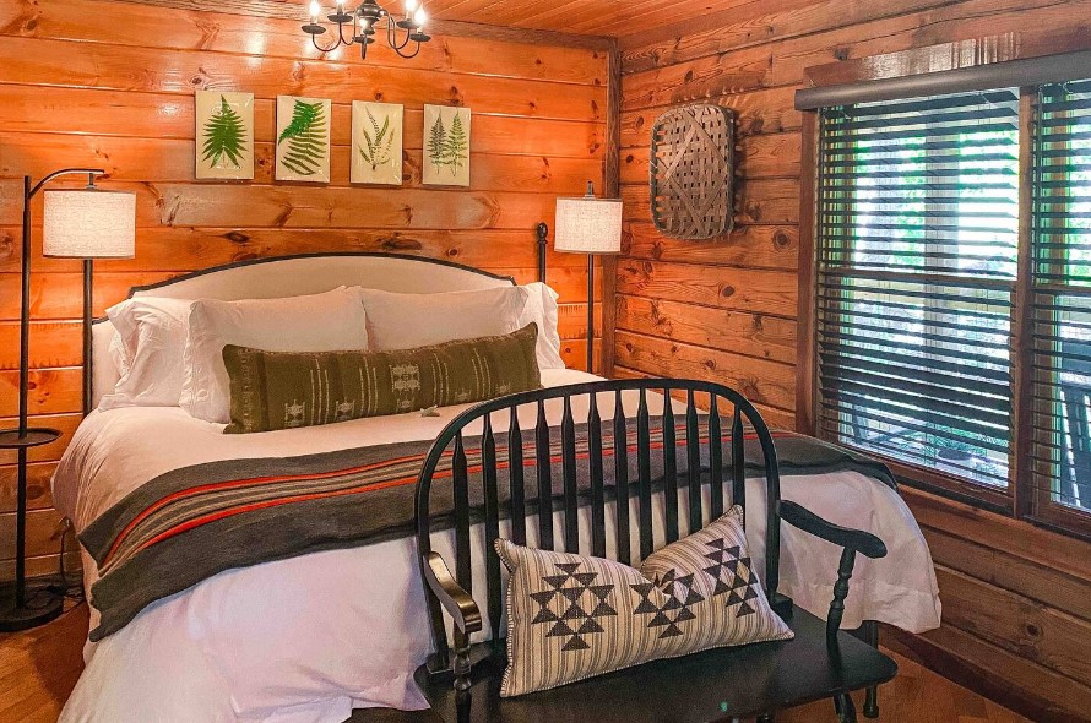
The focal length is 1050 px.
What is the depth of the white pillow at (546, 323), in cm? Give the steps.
Edges: (535, 282), (544, 370)
True size ≈ 36.5 cm
Size in the image = √((544 - 535)² + (370 - 282)²) = 88 px
Depth = focal length × true size / size in the image = 1050 × 36.5 / 88 = 435.5 cm
